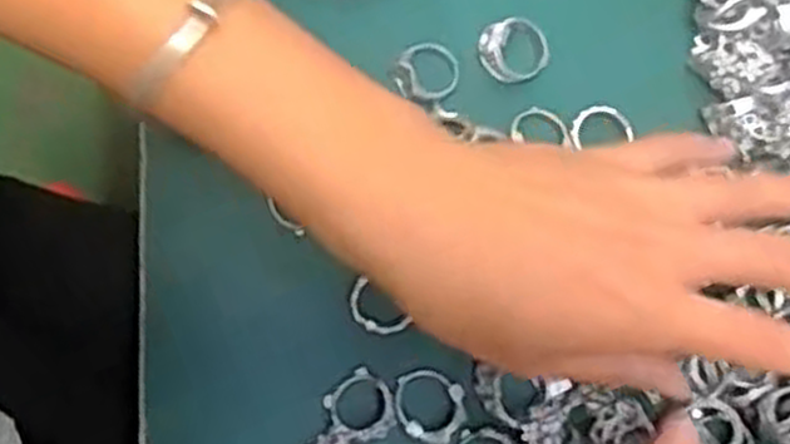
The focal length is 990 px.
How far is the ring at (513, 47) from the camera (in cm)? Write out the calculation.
Edge pixels: (477, 51), (549, 51)
Actual size ≈ 2.8 cm
Size in the image = 549 − 477 = 72 px
Distance = focal length × actual size ÷ size in the image = 990 × 2.8 ÷ 72 = 38.5 cm
